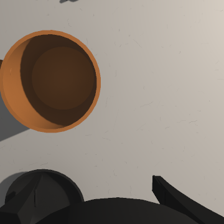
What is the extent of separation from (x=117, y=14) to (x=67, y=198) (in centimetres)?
22.4

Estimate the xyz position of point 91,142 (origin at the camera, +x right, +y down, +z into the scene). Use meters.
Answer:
(-0.025, 0.036, 0.289)

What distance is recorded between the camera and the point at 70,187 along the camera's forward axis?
28.7 cm

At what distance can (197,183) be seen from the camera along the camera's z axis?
310 millimetres

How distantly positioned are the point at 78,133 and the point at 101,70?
0.079m

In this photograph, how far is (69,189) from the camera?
0.950 feet

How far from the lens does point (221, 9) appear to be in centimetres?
27.7

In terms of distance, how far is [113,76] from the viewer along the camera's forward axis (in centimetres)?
27.8

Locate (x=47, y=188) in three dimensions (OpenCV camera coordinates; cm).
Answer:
(-8.0, 9.5, 28.9)

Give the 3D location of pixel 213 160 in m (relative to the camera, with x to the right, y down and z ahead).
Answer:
(0.119, 0.058, 0.307)

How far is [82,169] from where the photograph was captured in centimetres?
29.3

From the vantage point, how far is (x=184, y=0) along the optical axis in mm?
272

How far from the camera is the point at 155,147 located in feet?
0.976

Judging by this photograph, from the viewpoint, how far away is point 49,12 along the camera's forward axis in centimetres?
25.9
